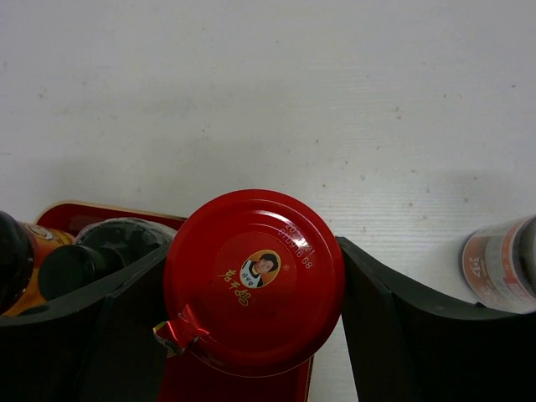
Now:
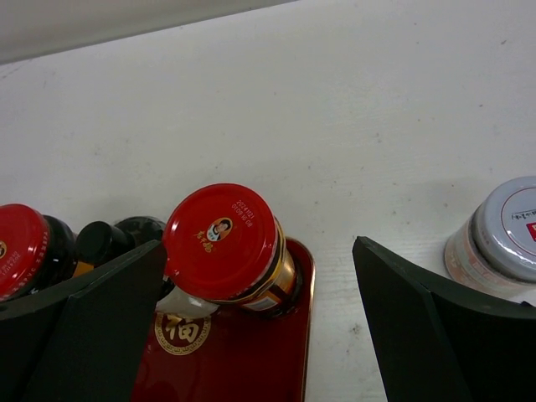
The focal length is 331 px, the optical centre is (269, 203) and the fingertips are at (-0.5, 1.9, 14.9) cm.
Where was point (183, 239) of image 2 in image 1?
[202, 279]
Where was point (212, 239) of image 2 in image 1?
[249, 284]
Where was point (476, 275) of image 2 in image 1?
[508, 293]
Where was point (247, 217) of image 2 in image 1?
[304, 252]
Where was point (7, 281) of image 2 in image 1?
out of view
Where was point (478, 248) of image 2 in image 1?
[525, 270]
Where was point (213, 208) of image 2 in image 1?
[248, 232]
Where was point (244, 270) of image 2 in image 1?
[301, 339]
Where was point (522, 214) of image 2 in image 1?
out of view
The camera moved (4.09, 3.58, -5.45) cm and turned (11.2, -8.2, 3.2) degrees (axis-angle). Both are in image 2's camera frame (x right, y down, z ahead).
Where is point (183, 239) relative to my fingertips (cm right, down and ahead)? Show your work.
In image 1: (202, 279)
Lens distortion: small
With the camera's turn undone = (202, 279) rotated by (-11.2, 8.2, -3.2) degrees = (254, 352)
Shift in y = 352 - 239 = 113 px
Pixels from centre = 352 - 203 = 149 px
Depth = (focal length × move down - pixels from centre × move ahead) / shift = (331 × 3.58 - 149 × (-5.45)) / 113 = (1184.98 - (-812.05)) / 113 = 1997.03 / 113 = 17.7 cm
Right of the camera = (x - centre x) × depth / focal length = (183 - 269) × 17.7 / 331 = -4.6 cm
Down from the camera = (y - centre y) × depth / focal length = (239 - 203) × 17.7 / 331 = 1.9 cm
Offset = (right, down, depth) - fingertips = (-4.6, 1.9, 17.7) - (-0.5, 1.9, 14.9) = (-4.1, 0.0, 2.8) cm
Between the fingers? no
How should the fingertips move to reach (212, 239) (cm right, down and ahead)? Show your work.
In image 1: (249, 284)
Lens distortion: small
With the camera's turn undone = (249, 284) rotated by (-11.2, 8.2, -3.2) degrees = (304, 357)
Shift in y = 357 - 239 = 118 px
Pixels from centre = 357 - 203 = 154 px
Depth = (focal length × move down - pixels from centre × move ahead) / shift = (331 × 3.58 - 154 × (-5.45)) / 118 = (1184.98 - (-839.3)) / 118 = 2024.28 / 118 = 17.2 cm
Right of the camera = (x - centre x) × depth / focal length = (212 - 269) × 17.2 / 331 = -3.0 cm
Down from the camera = (y - centre y) × depth / focal length = (239 - 203) × 17.2 / 331 = 1.9 cm
Offset = (right, down, depth) - fingertips = (-3.0, 1.9, 17.2) - (-0.5, 1.9, 14.9) = (-2.5, 0.0, 2.3) cm
Between the fingers? no
